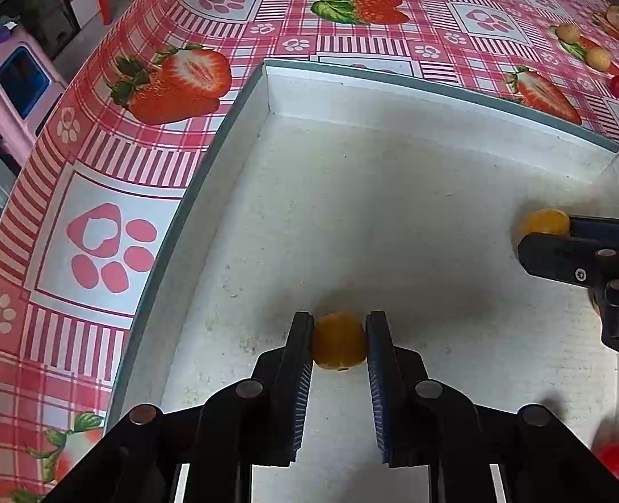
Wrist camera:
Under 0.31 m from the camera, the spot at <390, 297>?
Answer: yes
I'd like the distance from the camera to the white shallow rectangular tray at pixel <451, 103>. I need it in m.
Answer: Roughly 0.152 m from the viewpoint.
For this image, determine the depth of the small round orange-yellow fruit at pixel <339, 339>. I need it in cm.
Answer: Approximately 11.9 cm.
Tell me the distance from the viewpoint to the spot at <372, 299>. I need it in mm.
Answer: The camera is 138 mm from the spot at <372, 299>.
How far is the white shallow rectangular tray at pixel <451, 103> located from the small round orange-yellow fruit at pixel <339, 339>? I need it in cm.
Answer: My estimate is 12.4 cm.
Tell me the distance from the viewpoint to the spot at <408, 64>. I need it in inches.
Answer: The spot at <408, 64> sits about 8.4 in away.
